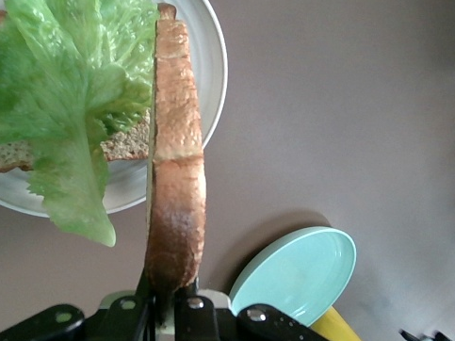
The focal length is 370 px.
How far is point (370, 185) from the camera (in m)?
0.471
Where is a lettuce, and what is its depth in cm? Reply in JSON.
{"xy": [65, 81], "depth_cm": 20.3}
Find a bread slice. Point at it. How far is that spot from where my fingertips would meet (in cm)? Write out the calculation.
Where the fingertips would meet: pixel (170, 275), depth ~ 16.4 cm
Bread slice: pixel (176, 169), depth ~ 11.8 cm
Forward = object depth - fingertip depth = 11.8 - 16.4 = -4.6 cm
Right of the fingertips ~ 0.5 cm
Down from the fingertips ~ -5.2 cm
Distance = sqrt(forward**2 + right**2 + down**2) = sqrt((-4.6)**2 + 0.5**2 + (-5.2)**2) = 7.0 cm
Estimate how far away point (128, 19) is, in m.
0.217
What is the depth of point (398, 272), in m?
0.633
